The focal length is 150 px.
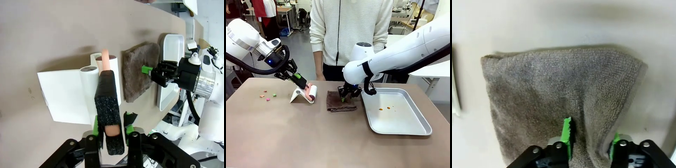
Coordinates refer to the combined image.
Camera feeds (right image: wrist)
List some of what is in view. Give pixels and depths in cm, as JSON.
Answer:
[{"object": "cloth", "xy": [551, 91], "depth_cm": 13.7}]

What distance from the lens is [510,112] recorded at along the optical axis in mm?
157

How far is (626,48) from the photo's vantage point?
124 millimetres

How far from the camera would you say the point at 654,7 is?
107 mm

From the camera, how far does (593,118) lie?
12.5cm

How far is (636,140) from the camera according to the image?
0.480ft

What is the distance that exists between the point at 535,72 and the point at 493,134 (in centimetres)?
12.8

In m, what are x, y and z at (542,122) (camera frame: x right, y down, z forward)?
(-0.021, 0.038, 0.149)

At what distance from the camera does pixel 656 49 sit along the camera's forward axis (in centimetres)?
11.7

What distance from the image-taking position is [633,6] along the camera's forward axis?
0.366 feet

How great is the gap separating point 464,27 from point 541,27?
10.9 centimetres

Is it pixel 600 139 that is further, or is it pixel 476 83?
pixel 476 83

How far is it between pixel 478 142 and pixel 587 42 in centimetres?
22.6

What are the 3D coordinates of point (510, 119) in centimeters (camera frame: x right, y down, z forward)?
(-5.9, 3.9, 15.9)

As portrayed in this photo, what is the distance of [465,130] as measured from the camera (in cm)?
21.6

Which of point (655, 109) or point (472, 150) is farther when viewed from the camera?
point (472, 150)

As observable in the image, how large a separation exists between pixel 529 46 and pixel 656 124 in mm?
151

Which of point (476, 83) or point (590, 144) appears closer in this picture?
point (590, 144)
